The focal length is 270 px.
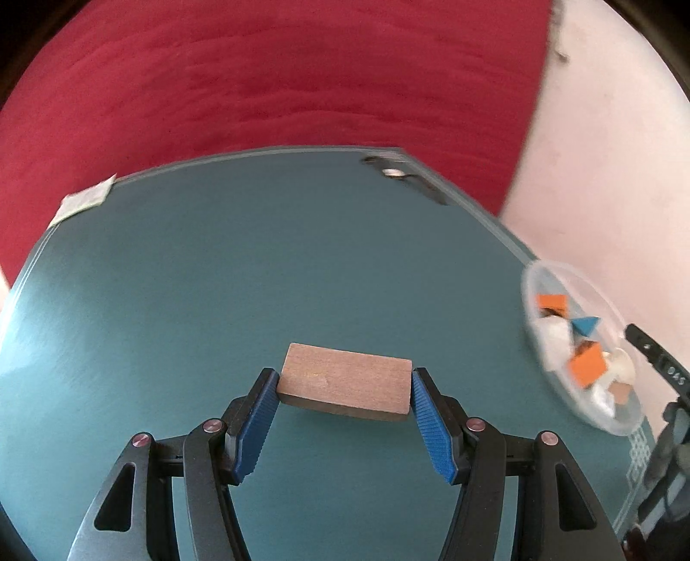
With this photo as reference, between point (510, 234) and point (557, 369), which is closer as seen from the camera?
point (557, 369)

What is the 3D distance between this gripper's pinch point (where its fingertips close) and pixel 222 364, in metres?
0.086

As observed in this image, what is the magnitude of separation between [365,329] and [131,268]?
234 millimetres

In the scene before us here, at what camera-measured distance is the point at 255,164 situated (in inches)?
14.86

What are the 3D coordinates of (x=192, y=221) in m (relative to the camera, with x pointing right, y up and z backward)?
(-0.175, 0.094, -0.257)

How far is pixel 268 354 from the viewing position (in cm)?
17.0

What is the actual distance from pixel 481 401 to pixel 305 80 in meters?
0.570

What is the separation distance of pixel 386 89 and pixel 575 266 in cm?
74.0

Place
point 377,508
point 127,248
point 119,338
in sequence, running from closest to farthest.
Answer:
point 377,508
point 119,338
point 127,248

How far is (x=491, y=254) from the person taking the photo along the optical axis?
0.296 m

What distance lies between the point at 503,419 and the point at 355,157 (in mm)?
473

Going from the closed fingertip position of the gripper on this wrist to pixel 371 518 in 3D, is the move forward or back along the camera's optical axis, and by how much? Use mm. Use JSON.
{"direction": "back", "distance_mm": 21}

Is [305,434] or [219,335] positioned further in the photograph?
[219,335]

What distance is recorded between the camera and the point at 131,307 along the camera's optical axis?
17.3 cm

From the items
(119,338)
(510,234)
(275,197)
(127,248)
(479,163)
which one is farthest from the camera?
(479,163)

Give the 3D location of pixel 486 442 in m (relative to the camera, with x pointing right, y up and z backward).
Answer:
(0.043, -0.043, -0.066)

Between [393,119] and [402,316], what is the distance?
0.512 m

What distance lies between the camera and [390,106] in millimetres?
464

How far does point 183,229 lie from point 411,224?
26.6cm

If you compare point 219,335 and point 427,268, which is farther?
point 427,268

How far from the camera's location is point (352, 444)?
13.9 cm

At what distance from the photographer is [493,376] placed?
0.592ft

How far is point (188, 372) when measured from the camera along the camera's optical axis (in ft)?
0.492

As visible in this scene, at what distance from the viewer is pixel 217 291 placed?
0.652ft

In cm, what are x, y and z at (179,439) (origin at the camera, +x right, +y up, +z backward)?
(-5.8, -4.7, -7.0)

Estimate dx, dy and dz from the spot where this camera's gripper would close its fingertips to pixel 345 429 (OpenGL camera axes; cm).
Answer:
(-0.1, -3.9, -1.4)

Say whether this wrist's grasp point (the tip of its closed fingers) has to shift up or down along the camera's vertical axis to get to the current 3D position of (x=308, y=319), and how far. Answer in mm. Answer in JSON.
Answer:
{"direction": "up", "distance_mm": 24}
